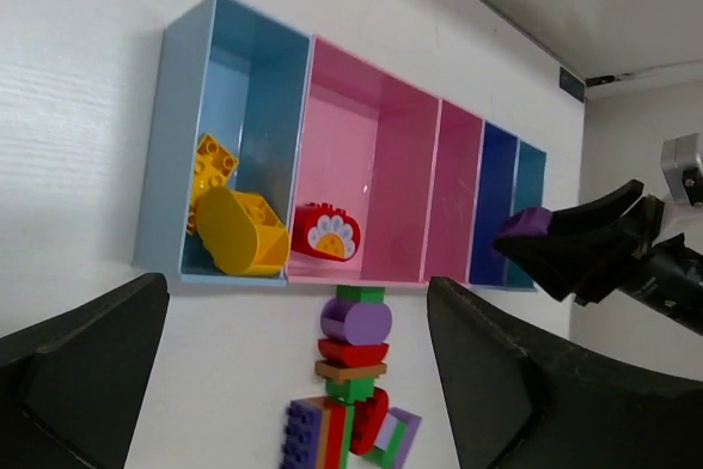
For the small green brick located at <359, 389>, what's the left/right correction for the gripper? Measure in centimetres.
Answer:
right 4.8
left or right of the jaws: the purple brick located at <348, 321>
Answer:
right
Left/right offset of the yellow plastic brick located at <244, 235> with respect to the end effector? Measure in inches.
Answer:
left 1.4
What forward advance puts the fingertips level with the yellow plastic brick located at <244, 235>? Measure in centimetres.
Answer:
9.8
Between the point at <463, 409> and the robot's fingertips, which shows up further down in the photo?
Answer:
The point at <463, 409>.
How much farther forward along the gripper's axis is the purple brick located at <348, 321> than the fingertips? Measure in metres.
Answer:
0.118
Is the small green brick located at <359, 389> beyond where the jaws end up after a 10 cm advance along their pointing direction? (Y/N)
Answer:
N.
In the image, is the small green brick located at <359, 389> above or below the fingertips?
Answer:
Below.
